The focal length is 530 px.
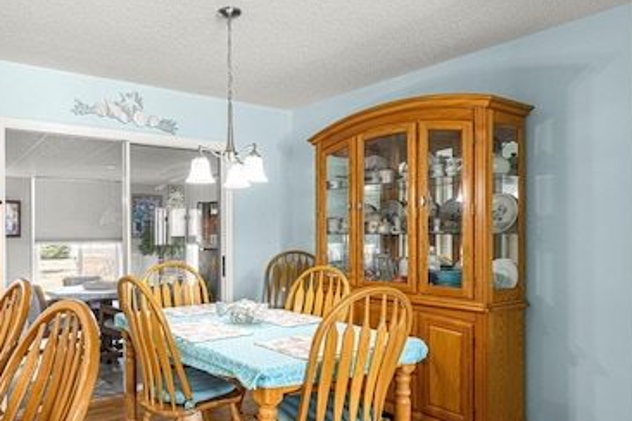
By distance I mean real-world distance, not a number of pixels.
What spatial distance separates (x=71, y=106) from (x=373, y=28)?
2169 mm

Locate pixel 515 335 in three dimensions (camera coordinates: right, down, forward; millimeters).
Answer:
(1139, 740, 3331)

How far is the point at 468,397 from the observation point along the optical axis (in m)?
3.11

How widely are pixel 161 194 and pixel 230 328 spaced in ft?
6.51

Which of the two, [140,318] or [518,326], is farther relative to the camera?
[518,326]

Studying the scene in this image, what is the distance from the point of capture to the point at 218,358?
7.13ft

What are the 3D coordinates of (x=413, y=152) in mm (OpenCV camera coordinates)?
(573, -349, 3438)

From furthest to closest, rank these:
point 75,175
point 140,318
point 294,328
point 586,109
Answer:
point 75,175 > point 586,109 > point 294,328 > point 140,318

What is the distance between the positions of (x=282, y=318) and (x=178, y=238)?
177 centimetres

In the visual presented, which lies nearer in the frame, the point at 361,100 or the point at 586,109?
the point at 586,109

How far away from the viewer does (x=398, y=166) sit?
3581mm

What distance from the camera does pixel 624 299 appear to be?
3.09m

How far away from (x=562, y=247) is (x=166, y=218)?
286 centimetres

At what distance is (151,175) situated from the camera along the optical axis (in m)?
4.24

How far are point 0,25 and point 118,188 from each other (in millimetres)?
1579

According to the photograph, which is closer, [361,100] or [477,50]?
[477,50]

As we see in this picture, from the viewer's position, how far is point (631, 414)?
304 centimetres

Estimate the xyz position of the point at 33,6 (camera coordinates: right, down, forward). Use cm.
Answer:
(-146, -106, 259)

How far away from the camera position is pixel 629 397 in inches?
120

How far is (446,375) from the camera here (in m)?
3.23

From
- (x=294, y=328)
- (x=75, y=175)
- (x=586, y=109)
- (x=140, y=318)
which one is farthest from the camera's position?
(x=75, y=175)

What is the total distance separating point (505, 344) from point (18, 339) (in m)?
2.62

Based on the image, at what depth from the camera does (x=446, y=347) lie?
3234 mm
